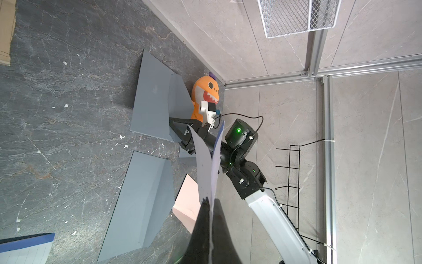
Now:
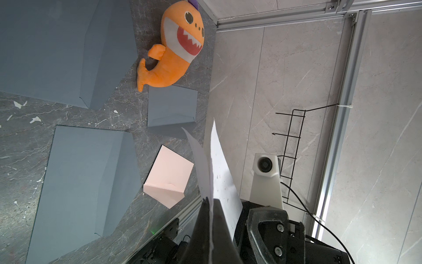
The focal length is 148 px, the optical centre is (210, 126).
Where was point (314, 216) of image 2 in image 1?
[325, 245]
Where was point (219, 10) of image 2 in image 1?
[226, 76]
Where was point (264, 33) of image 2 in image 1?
[260, 90]
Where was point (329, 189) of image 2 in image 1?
[333, 217]
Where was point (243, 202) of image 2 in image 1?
moved
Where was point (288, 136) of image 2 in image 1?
[289, 168]
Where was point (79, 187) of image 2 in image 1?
[136, 197]
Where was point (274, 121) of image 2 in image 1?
[276, 156]
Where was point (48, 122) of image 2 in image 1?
[130, 148]
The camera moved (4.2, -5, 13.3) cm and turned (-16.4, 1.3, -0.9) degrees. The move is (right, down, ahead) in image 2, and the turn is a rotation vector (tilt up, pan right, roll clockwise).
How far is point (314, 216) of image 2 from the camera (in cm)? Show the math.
In image 1: (325, 245)
Lens distortion: small, but non-square pixels can throw off triangulation
Depth by eye ≈ 52.8 cm
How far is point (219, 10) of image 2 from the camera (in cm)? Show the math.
In image 1: (226, 76)
Lens distortion: small, but non-square pixels can throw off triangulation
Depth by eye ≈ 58.5 cm
